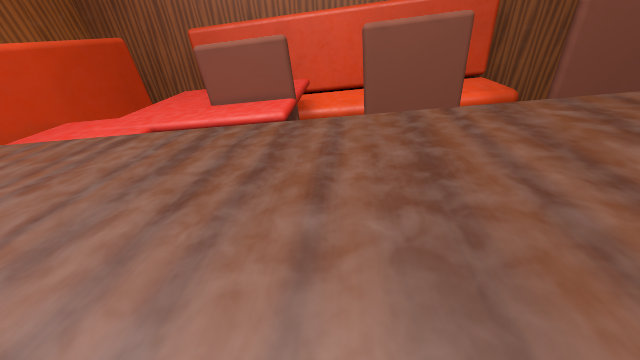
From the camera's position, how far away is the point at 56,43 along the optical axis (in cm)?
150.3

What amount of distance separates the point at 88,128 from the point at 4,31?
1.216 metres

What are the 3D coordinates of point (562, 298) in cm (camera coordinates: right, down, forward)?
(17.9, 8.7, 18.7)

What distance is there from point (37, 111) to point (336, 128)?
180.2 cm

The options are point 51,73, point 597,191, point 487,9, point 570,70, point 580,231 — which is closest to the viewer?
point 580,231

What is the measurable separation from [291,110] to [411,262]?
1.054 metres

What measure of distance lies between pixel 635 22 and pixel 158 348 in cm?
175.5

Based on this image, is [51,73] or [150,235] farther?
[51,73]

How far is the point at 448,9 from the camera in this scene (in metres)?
1.766

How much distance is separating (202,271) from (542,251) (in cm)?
31.4

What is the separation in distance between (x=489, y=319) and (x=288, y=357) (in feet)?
0.472

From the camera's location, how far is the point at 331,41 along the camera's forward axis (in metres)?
1.931

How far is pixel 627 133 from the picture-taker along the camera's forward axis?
0.389 metres

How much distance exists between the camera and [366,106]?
1.269m

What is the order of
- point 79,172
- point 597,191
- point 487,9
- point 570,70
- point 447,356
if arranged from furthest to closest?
point 487,9, point 570,70, point 79,172, point 597,191, point 447,356

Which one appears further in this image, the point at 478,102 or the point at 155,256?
the point at 478,102

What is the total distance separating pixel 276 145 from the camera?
511mm

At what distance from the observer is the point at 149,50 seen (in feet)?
7.328

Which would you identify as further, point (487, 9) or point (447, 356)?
point (487, 9)

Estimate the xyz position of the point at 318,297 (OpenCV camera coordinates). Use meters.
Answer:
(-0.001, 0.097, 0.211)

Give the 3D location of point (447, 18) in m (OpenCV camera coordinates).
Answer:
(0.527, -0.667, 1.050)

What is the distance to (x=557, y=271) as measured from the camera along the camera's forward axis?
20.6 cm

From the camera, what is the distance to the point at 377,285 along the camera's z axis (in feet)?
0.702
